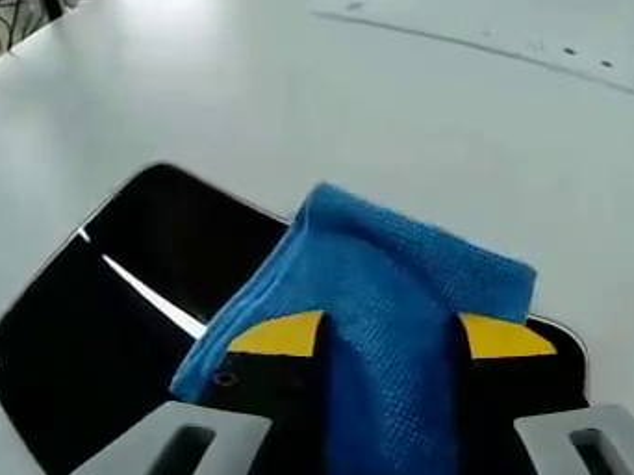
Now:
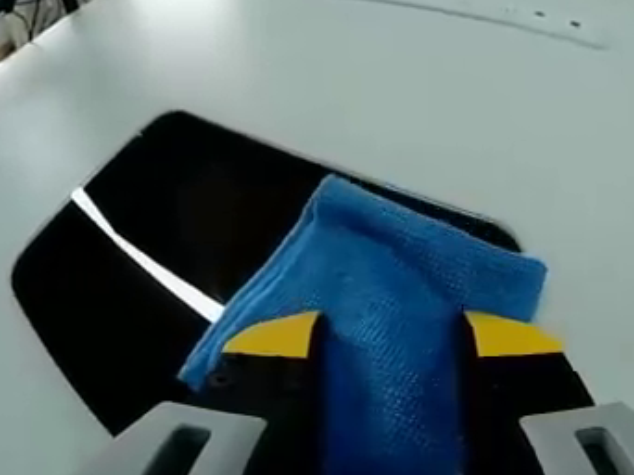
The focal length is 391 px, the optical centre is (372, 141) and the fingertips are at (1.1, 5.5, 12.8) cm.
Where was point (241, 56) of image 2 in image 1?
[232, 76]
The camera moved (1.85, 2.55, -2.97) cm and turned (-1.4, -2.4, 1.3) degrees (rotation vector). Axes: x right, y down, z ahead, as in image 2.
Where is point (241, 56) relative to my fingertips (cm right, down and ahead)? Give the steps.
Same point in image 1: (232, 76)
Lens distortion: too large to triangulate
Estimated depth ≈ 29.6 cm
Right of the camera ≈ -10.5 cm
Down from the camera ≈ -6.8 cm
Offset = (right, down, depth) - fingertips = (-10.5, -6.8, 29.6) - (1.1, 5.5, 12.8) = (-11.6, -12.3, 16.8) cm
Between the fingers? no
